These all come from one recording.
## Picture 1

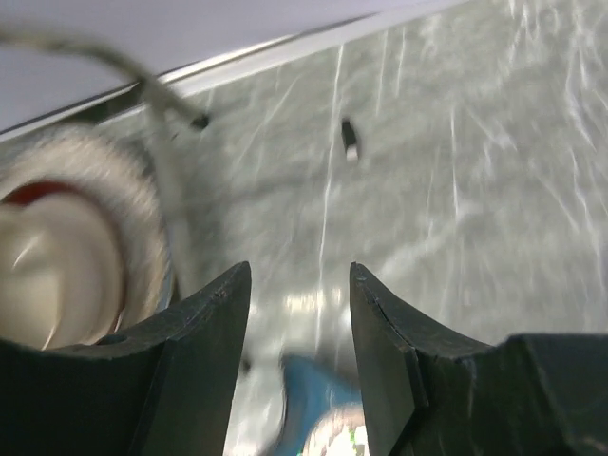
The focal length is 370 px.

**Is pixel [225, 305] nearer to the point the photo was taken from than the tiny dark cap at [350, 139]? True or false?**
True.

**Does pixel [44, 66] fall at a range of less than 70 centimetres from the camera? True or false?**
True.

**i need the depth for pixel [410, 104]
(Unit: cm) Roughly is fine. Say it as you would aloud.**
Thirty-five centimetres.

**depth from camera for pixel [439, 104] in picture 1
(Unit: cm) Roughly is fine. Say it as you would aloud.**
Thirty-four centimetres.

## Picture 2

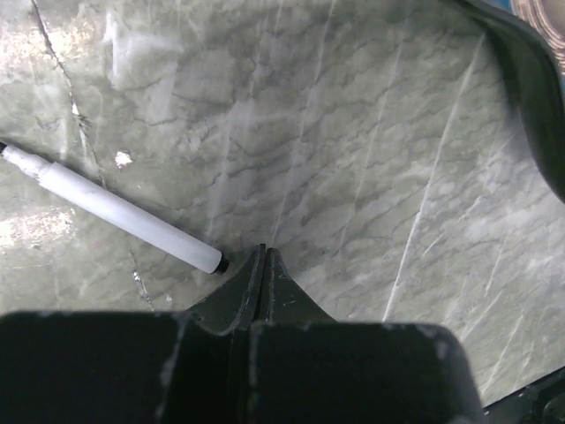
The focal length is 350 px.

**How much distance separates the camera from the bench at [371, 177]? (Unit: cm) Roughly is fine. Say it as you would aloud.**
Sixteen centimetres.

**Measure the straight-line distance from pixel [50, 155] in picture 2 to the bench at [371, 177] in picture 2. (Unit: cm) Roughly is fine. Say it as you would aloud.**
Thirteen centimetres.

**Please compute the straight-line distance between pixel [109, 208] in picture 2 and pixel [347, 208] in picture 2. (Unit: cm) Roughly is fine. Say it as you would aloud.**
Ten centimetres.

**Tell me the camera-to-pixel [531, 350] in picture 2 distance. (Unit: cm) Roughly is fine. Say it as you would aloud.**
Twenty-seven centimetres.

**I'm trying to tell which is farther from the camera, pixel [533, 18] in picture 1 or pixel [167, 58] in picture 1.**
Pixel [167, 58] in picture 1.

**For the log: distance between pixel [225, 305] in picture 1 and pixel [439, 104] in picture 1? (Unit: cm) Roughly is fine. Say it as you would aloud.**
Thirty-one centimetres.

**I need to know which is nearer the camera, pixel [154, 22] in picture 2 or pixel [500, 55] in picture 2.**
Pixel [154, 22] in picture 2.

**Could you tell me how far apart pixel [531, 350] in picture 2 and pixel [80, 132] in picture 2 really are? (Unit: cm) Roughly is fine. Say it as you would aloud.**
Thirty-four centimetres.

